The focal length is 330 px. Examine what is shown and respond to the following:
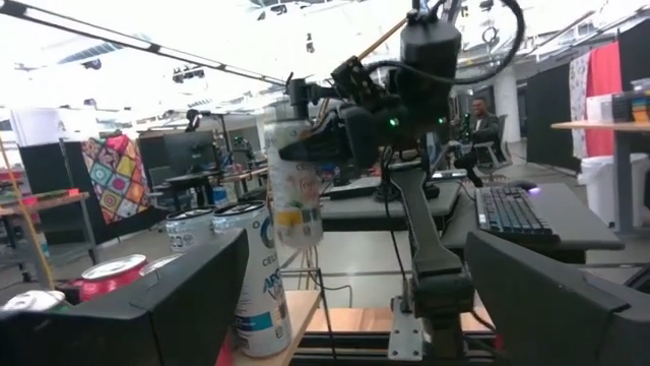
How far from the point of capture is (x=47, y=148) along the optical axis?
175.90 inches

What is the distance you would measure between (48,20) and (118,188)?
339.2cm

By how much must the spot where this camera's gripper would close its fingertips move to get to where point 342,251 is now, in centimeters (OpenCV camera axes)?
(14.0, 64.5, 322.7)

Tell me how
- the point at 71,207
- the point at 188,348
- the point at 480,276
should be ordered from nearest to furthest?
the point at 188,348 < the point at 480,276 < the point at 71,207

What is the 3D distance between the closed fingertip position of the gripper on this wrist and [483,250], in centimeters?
3.8

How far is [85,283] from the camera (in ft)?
0.98

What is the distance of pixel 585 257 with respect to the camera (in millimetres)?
681

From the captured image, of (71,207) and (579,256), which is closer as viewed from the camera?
(579,256)

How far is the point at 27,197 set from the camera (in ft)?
10.78

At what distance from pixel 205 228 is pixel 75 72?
225.32 inches

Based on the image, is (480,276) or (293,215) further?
(293,215)

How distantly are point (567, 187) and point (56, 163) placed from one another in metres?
5.74

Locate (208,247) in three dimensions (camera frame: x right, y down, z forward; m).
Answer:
(-0.032, 0.017, 0.088)

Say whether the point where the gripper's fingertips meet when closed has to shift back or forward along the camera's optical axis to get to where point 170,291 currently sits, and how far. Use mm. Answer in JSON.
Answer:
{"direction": "back", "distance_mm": 45}

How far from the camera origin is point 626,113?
2.08 metres

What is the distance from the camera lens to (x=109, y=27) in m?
2.87

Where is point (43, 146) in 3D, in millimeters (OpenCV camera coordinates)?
(-3884, -533, 4435)

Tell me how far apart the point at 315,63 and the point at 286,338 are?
15.871 ft

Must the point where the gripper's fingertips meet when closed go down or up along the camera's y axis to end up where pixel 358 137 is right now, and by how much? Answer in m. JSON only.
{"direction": "up", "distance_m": 0.065}

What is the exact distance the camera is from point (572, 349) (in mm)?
66

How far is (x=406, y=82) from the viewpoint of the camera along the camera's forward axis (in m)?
0.36

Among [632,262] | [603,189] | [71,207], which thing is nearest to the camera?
[632,262]

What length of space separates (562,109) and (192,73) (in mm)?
5336

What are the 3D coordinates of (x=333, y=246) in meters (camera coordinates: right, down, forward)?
(0.060, 0.644, 3.510)

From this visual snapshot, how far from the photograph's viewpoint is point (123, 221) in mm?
5258

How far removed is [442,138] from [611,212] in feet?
10.61
